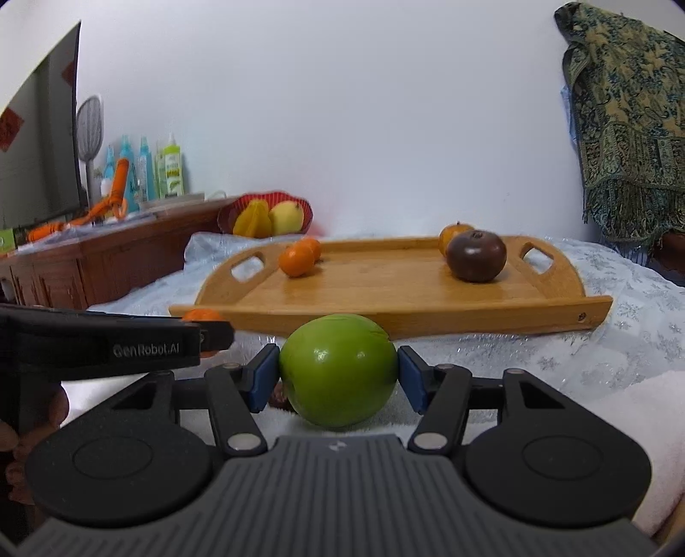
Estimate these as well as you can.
What's the depth of pixel [105, 140] in this frame? Answer in a sentence.
Pixel [105, 140] sits 83.7 centimeters from the camera.
how far away is pixel [546, 180] from the camera in this shot
Answer in a sentence.
The estimated depth of pixel [546, 180] from the camera is 65.7 centimeters.
Can you tell how far pixel [482, 196] is from the camera? Answer in a sentence.
Pixel [482, 196] appears at a camera distance of 71.4 centimeters.
